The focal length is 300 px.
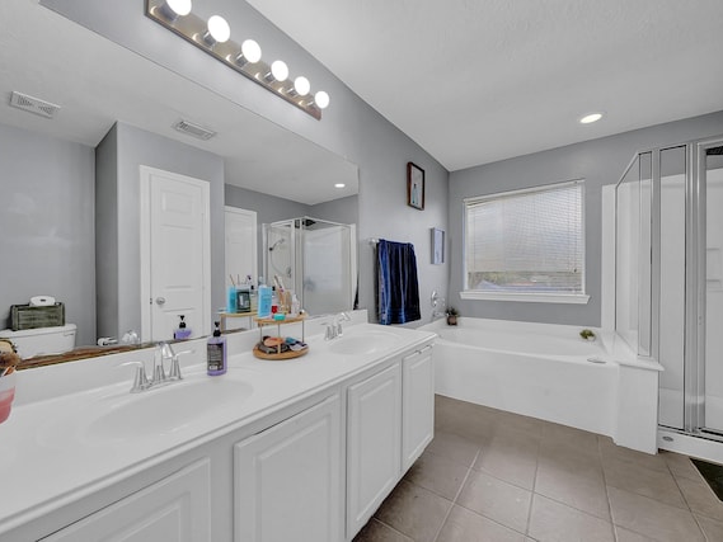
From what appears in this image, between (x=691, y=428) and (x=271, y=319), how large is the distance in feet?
8.86

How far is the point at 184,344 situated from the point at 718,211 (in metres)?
3.48

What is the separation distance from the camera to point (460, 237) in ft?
11.8

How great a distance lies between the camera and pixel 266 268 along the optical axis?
1493mm

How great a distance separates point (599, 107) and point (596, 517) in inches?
103

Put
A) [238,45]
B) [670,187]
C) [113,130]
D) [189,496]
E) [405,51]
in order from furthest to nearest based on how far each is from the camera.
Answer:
[670,187]
[405,51]
[238,45]
[113,130]
[189,496]

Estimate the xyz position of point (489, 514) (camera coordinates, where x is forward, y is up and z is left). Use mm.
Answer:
(1421, -1141, -597)

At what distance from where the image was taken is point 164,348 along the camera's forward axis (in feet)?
3.28

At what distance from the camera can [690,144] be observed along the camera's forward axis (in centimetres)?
200

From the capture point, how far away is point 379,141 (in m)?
2.36

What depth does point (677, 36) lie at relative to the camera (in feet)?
5.32

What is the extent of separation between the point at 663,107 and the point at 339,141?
247cm

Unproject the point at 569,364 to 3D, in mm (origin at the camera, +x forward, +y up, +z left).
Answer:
(2214, -679, -1502)

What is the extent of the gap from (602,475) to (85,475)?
7.58 ft

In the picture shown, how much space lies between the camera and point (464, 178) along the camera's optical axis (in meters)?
3.58

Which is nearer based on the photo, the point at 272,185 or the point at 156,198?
the point at 156,198

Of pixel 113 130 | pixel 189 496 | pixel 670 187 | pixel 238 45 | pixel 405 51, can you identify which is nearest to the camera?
pixel 189 496

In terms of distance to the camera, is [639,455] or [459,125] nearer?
[639,455]

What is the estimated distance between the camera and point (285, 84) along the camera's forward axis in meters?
1.56

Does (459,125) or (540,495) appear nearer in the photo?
(540,495)

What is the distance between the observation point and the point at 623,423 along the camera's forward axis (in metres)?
1.99

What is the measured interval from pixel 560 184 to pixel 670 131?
0.81 metres

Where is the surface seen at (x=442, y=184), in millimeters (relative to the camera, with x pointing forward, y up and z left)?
(3510, 1005, -936)
